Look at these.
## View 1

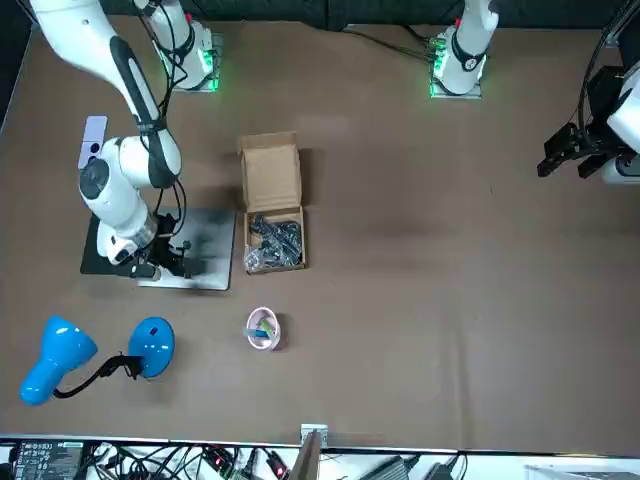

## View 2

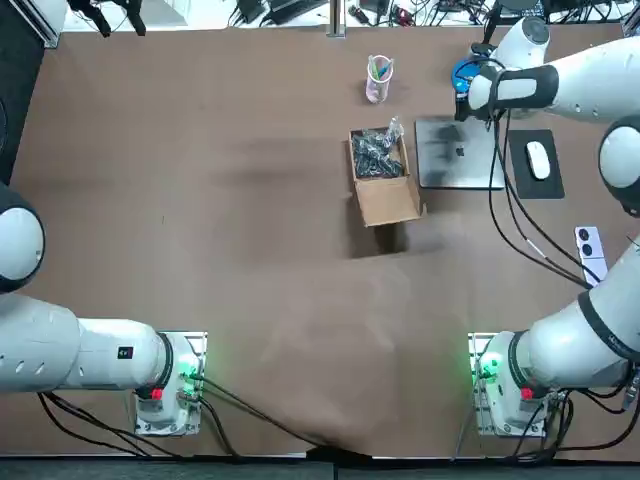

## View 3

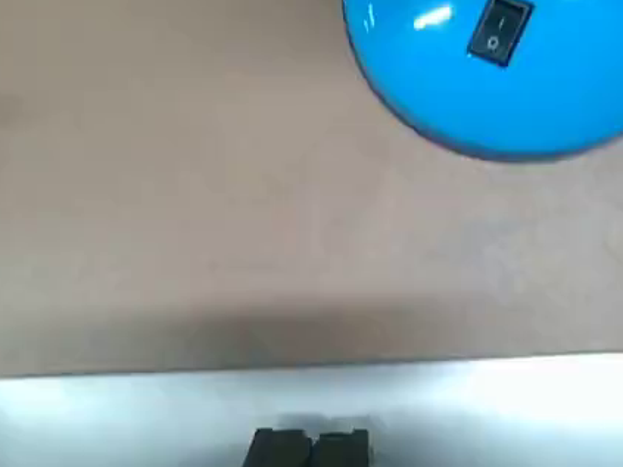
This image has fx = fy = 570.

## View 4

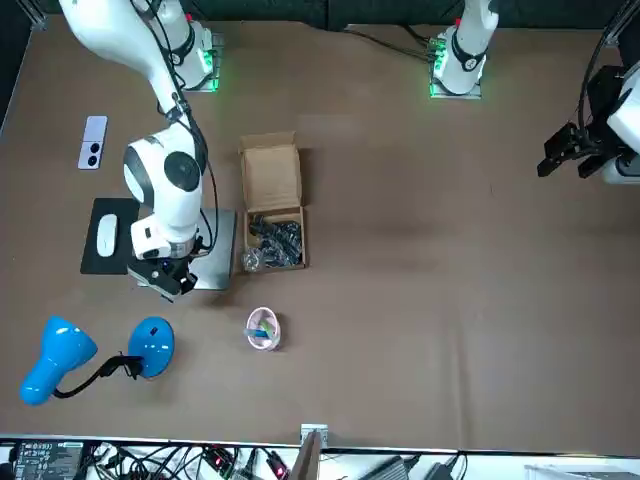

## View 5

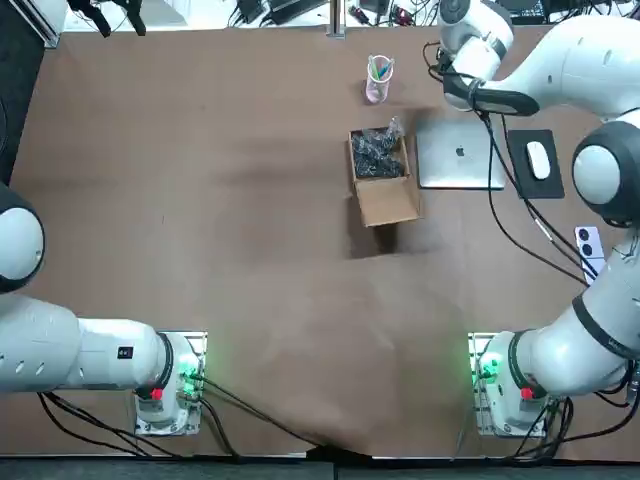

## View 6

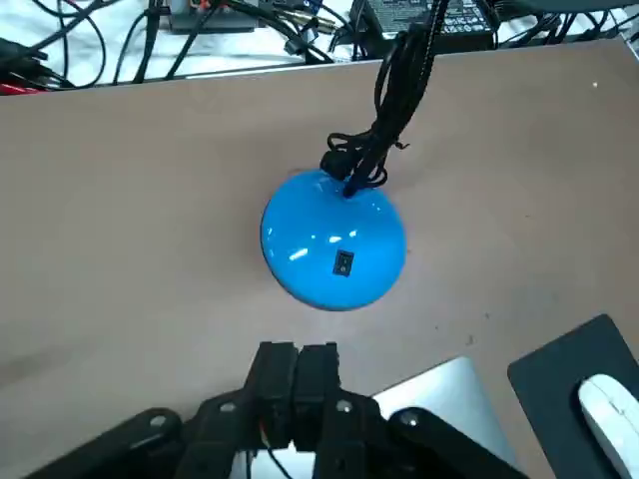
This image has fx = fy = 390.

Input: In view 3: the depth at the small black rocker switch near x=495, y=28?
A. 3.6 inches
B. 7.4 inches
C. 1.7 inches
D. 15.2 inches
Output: B
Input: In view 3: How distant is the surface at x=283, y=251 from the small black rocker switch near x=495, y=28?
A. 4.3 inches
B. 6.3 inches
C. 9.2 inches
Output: A
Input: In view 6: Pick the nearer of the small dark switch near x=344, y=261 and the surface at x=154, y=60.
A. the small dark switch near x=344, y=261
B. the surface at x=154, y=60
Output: A
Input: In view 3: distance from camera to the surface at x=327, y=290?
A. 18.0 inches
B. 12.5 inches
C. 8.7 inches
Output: C
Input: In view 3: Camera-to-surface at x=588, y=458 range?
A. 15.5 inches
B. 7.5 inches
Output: B
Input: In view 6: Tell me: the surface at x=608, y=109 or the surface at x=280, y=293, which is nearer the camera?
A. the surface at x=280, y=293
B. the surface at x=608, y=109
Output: A
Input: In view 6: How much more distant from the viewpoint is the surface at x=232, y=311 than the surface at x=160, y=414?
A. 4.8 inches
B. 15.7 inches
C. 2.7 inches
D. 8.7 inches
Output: D
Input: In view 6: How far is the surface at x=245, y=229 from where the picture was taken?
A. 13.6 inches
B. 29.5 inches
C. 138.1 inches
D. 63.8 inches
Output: A
